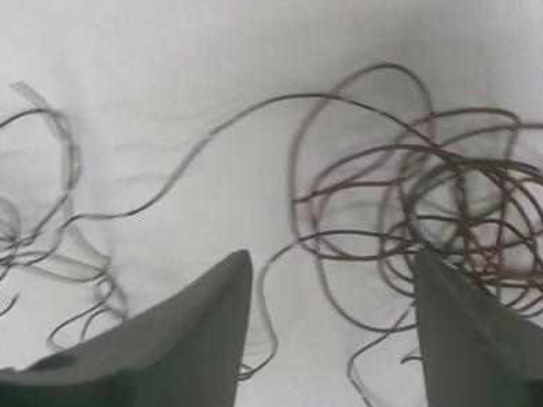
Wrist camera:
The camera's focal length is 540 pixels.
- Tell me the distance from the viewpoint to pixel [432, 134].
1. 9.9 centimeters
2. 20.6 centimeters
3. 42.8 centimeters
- 2
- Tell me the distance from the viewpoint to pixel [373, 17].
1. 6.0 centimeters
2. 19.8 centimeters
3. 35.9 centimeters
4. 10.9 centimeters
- 2
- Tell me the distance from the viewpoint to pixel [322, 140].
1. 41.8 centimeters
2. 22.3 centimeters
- 2
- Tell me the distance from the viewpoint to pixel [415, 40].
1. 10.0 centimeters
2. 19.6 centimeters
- 2
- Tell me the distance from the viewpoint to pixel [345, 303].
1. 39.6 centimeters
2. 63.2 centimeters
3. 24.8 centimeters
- 3
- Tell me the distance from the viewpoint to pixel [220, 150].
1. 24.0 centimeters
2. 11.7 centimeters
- 1
